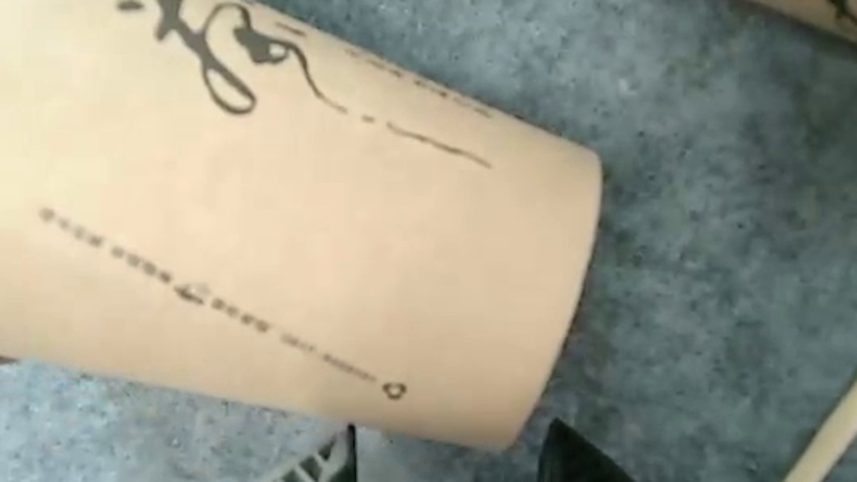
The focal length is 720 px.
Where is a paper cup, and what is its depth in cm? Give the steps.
Pixel: (275, 225)
Edge pixels: (210, 394), (276, 11)
Size in the image = sqrt((276 - 210)**2 + (394 - 11)**2) = 389 px
Actual size ~ 5.6 cm
Depth = focal length * actual size / size in the image = 720 * 5.6 / 389 = 10.4 cm
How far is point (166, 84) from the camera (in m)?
0.09
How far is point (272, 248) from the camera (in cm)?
9.5
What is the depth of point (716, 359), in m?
0.15
